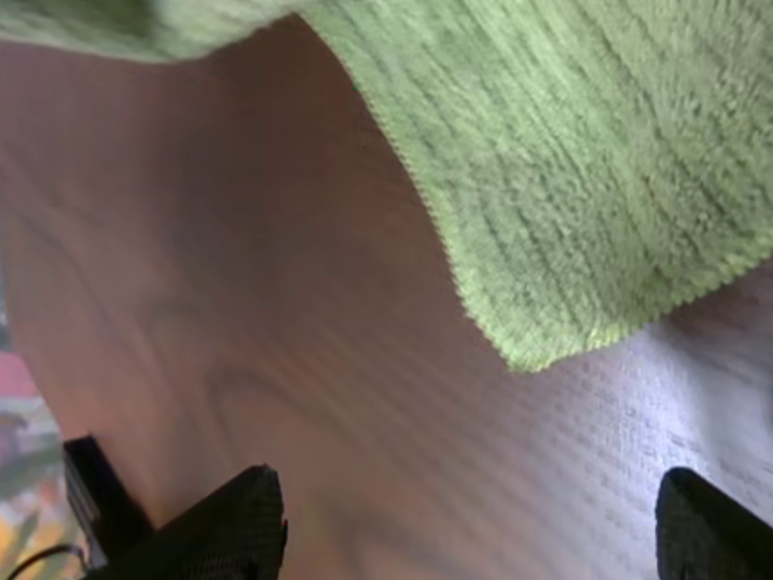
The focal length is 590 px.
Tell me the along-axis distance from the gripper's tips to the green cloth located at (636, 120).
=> That'd be 4.4 centimeters.
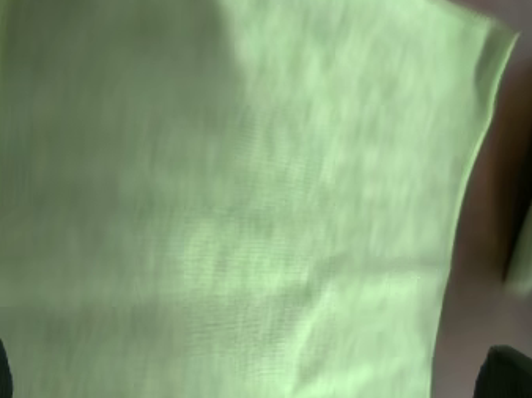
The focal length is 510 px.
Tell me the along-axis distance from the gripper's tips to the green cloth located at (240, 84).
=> That'd be 13.1 centimeters.
